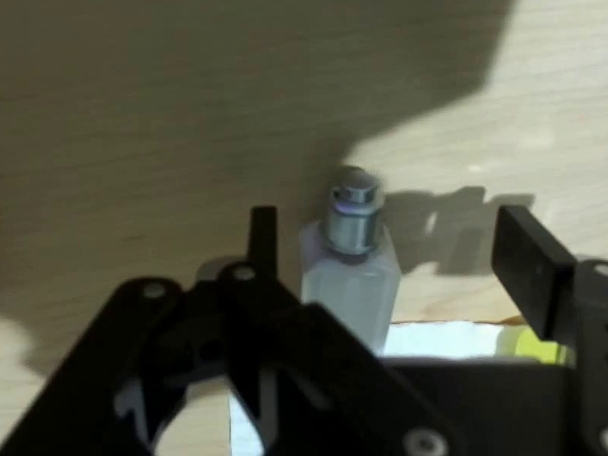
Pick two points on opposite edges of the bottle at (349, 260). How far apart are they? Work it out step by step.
Actual size ≈ 3.0 cm
Opposite edges: (301, 262), (396, 260)
Size in pixels = √((396 - 301)² + (262 - 260)²) = 95 px
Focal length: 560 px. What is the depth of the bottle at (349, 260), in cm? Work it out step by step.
Distance = focal length · actual size / size in pixels = 560 · 3.0 / 95 = 17.7 cm
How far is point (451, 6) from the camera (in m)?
0.14
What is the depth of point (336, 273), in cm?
16.9
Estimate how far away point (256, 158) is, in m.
0.17
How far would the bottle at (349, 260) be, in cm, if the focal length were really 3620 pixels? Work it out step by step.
Distance = focal length · actual size / size in pixels = 3620 · 3.0 / 95 = 114.3 cm
